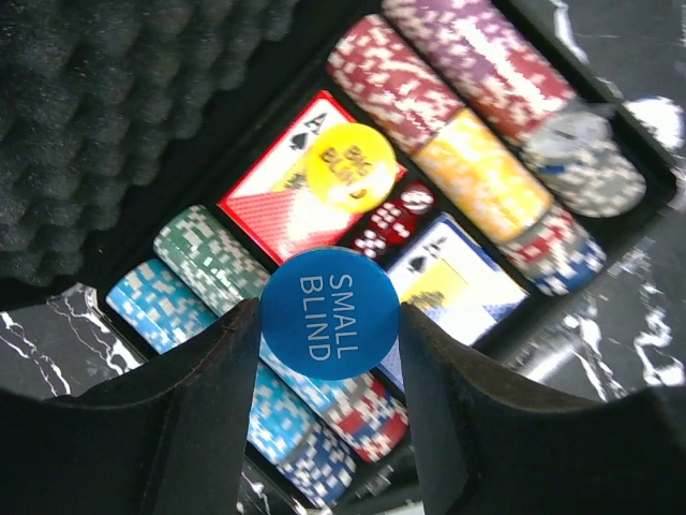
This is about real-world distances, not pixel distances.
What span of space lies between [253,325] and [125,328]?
0.163 meters

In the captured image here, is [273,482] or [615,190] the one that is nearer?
[615,190]

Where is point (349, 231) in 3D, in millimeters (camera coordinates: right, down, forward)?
(9, -17, 246)

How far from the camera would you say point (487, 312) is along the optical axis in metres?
0.238

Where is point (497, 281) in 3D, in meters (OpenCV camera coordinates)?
(0.091, 0.012, 0.235)

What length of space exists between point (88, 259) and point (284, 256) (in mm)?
114

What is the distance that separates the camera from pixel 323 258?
141 mm

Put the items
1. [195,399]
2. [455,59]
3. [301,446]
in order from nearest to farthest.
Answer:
1. [195,399]
2. [455,59]
3. [301,446]

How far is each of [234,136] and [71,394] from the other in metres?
0.227

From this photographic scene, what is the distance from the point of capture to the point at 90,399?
6.4cm

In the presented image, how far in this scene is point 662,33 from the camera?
0.244 m

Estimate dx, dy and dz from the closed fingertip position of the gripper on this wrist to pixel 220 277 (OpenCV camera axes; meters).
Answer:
(-0.062, -0.009, 0.085)

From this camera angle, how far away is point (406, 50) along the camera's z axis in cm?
21.7

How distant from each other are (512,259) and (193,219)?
7.10 inches

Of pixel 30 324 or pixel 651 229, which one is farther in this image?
pixel 30 324

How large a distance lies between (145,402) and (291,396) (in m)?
0.205

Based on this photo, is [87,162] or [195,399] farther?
[87,162]

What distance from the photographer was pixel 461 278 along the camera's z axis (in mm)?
237

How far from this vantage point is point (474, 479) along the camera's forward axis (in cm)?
6.9

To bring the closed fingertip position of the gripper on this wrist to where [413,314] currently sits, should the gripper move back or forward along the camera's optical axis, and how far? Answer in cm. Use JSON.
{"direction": "back", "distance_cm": 2.2}

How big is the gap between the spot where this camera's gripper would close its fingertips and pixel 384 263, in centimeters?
10.2

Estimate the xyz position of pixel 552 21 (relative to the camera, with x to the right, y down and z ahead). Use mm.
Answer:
(130, -143, 249)

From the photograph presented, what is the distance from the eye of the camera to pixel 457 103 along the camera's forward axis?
218 millimetres

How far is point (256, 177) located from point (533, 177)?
15.6cm

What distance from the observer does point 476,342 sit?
9.51 inches

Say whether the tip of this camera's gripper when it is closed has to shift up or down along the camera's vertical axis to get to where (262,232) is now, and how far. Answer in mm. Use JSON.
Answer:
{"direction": "up", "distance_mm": 35}

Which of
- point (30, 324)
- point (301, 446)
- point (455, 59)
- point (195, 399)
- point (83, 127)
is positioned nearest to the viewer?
point (195, 399)
